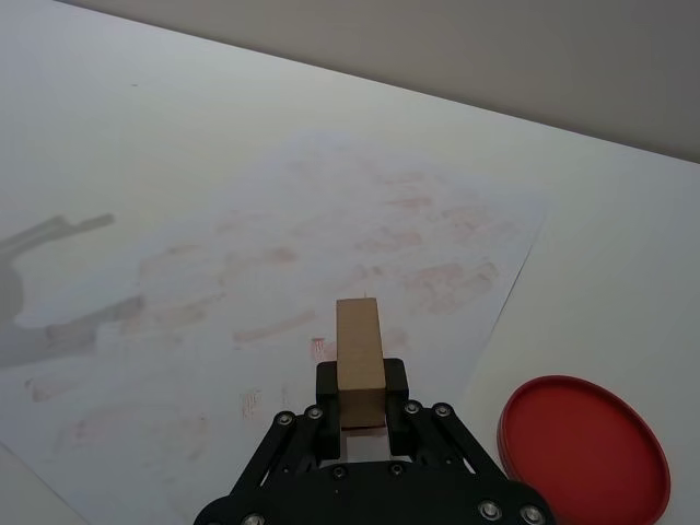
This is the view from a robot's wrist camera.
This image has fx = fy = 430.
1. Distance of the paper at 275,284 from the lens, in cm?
25.0 cm
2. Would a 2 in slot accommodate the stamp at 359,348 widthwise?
Yes
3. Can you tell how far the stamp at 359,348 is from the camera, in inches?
6.9 in
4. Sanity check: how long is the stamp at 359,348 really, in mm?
54 mm
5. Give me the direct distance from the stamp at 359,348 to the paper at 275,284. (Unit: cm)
9.1 cm
